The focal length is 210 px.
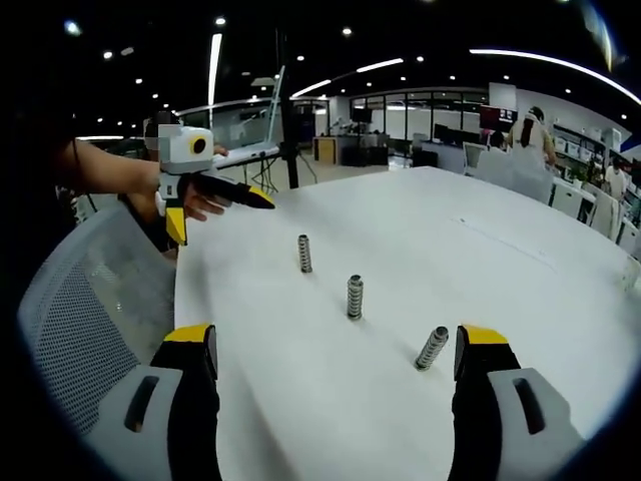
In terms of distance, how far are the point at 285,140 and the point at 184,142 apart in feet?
1.832

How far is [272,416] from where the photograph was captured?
0.417 feet

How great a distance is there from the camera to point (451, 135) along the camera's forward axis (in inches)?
148.06

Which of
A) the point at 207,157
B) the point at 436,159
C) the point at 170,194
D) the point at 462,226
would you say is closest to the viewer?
the point at 170,194

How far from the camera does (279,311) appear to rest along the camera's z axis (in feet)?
0.800

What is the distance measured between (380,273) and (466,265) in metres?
0.151

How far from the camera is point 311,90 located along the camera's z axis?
5192mm

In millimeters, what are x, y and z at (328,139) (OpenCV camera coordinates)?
(-17, -2362, 4790)

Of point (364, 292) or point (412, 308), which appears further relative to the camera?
point (364, 292)

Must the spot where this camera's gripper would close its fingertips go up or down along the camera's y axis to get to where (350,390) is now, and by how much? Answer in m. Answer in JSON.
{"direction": "down", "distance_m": 0.073}

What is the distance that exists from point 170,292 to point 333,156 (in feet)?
16.610

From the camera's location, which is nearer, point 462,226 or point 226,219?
point 462,226

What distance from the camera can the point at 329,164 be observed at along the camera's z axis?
492.4cm

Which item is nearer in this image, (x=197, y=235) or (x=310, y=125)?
(x=197, y=235)

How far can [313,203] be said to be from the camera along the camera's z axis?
0.582m

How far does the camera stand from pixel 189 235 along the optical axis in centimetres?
44.8

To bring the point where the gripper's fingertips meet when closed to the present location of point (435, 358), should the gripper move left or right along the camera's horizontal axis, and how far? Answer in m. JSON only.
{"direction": "right", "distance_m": 0.092}

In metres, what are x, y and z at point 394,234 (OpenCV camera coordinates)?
(0.127, -0.004, 0.399)

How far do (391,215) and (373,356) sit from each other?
35.8 centimetres

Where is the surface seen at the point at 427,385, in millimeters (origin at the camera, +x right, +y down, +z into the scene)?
(89, 135, 143)

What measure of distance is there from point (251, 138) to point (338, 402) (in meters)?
5.689

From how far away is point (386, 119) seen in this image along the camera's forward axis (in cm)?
528.3

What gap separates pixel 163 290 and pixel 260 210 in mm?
348

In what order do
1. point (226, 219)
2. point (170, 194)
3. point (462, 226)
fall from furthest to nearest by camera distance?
1. point (226, 219)
2. point (462, 226)
3. point (170, 194)

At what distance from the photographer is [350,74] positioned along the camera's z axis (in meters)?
4.423

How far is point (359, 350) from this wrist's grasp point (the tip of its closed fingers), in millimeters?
87

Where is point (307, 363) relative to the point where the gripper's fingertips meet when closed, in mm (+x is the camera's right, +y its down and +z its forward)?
(-24, 60, 54)
